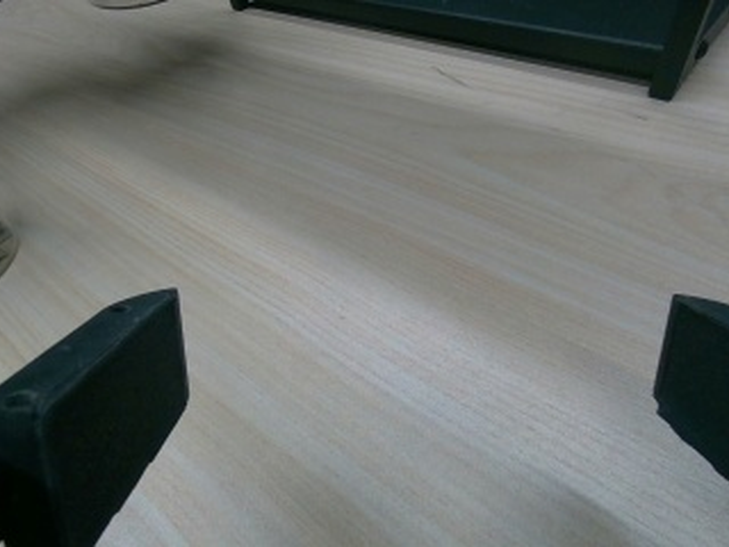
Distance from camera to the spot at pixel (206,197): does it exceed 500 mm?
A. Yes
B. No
B. No
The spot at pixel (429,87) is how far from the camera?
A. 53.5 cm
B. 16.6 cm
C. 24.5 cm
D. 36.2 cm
C. 24.5 cm
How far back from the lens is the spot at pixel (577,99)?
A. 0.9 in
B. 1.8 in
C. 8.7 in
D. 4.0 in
C. 8.7 in
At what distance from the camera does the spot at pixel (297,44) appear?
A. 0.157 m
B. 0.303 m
B. 0.303 m
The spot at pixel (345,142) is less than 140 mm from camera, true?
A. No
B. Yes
A. No
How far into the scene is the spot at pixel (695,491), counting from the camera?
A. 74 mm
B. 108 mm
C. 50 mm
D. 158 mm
B. 108 mm
